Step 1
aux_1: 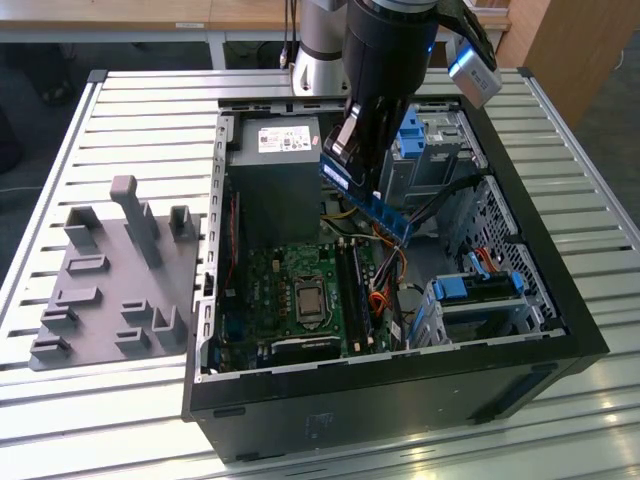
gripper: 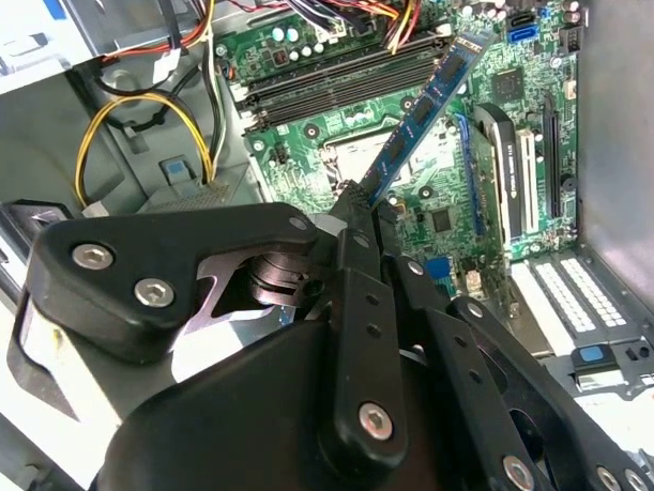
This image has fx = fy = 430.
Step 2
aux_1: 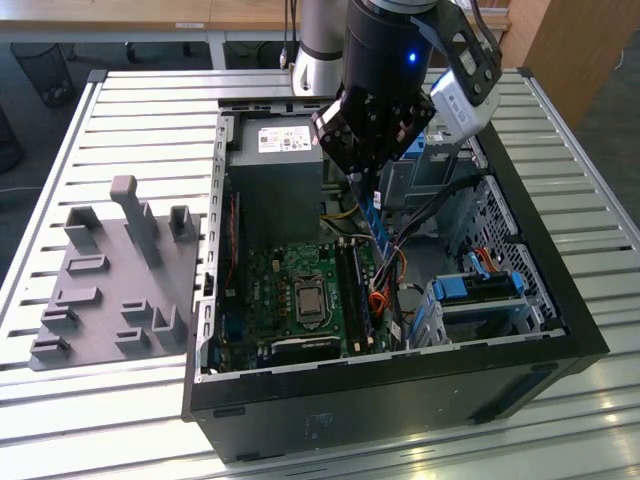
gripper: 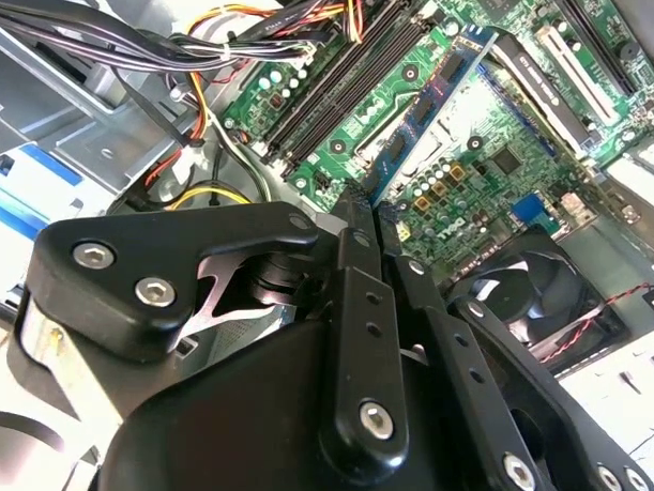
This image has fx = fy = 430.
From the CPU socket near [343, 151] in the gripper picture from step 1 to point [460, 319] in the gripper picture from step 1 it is 24 cm.
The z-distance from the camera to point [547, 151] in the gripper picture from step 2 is 33 cm.
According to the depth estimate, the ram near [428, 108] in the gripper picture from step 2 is 16 cm from the camera.
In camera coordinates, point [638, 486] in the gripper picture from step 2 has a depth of 8 cm.
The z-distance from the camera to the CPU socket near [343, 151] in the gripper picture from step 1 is 33 cm.
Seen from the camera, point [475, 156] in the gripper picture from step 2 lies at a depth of 33 cm.
